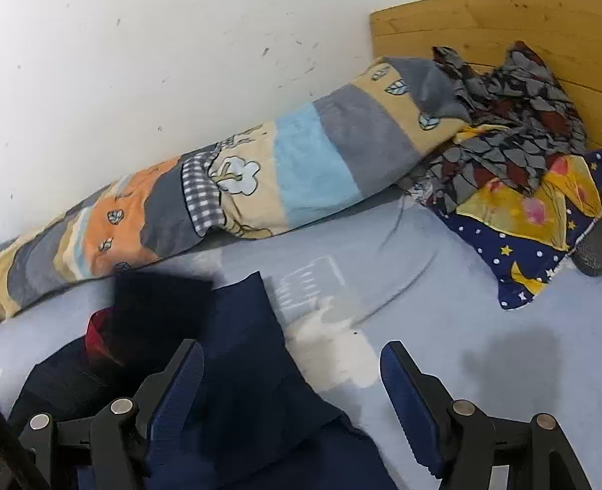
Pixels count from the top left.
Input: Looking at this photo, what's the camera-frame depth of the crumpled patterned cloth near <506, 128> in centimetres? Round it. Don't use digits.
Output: Forty-one centimetres
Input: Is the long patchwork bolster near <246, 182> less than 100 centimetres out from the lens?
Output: Yes
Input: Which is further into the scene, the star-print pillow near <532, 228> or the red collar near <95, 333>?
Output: The red collar
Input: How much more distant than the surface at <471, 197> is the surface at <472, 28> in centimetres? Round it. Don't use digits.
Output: Fourteen centimetres
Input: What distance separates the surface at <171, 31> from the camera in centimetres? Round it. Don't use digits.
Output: Seventy-nine centimetres
